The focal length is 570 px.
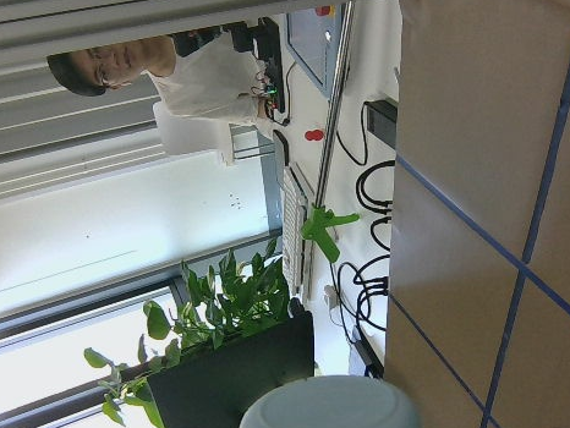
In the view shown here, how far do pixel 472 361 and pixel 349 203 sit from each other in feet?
1.514

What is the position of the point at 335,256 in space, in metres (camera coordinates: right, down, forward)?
(0.099, 0.082, 1.100)

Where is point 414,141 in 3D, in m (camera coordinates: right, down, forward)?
(0.150, -0.085, 0.657)

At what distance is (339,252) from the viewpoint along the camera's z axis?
1103 mm

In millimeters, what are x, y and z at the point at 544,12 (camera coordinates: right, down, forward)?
(197, -153, 426)

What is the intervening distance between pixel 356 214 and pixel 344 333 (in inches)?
15.66

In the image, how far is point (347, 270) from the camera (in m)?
1.198

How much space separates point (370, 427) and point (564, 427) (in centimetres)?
48.1

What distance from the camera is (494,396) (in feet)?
2.119

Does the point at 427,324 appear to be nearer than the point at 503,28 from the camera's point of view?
No

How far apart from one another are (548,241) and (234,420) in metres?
0.824

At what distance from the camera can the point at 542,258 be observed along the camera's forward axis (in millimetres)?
504

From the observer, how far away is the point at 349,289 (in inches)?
47.94

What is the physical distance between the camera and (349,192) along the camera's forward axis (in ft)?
3.483

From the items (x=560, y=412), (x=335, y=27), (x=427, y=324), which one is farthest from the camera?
(x=335, y=27)

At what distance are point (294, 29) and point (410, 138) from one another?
18.22 inches

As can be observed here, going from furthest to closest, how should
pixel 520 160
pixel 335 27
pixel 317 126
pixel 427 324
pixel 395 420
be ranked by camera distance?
1. pixel 317 126
2. pixel 335 27
3. pixel 427 324
4. pixel 520 160
5. pixel 395 420

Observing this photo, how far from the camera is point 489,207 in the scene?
55.7 cm

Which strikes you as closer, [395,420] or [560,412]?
[395,420]

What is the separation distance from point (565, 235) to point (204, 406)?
0.796 m

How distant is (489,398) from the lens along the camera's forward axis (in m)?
0.659

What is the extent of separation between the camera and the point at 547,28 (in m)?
0.428
